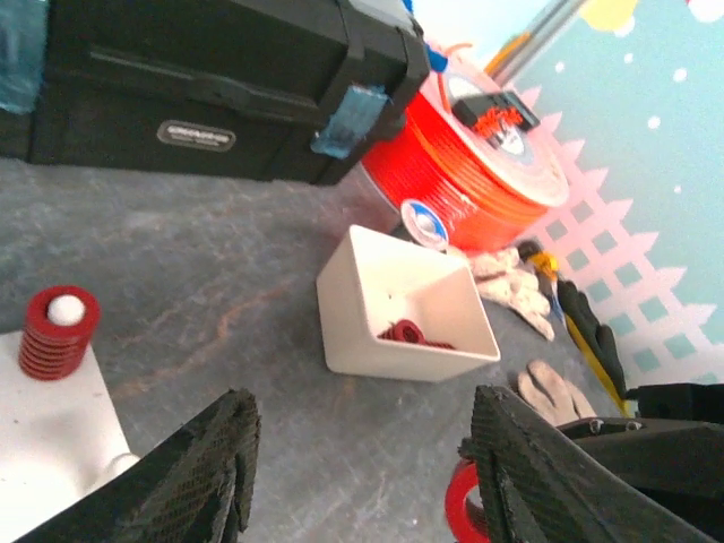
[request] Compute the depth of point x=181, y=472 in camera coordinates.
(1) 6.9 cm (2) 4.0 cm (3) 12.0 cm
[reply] 1
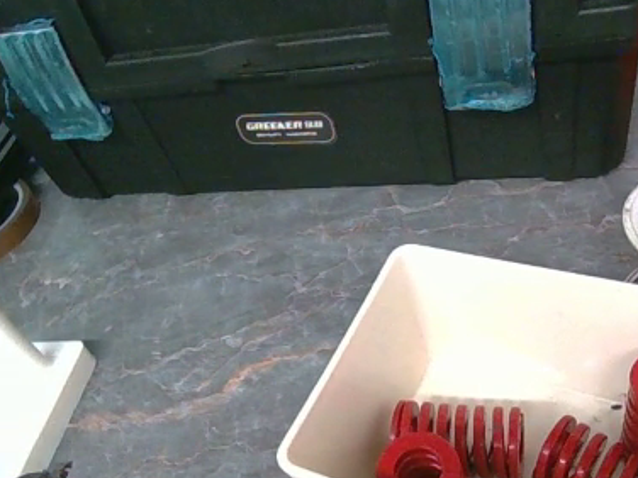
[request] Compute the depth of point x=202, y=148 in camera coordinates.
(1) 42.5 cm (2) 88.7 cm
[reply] 1
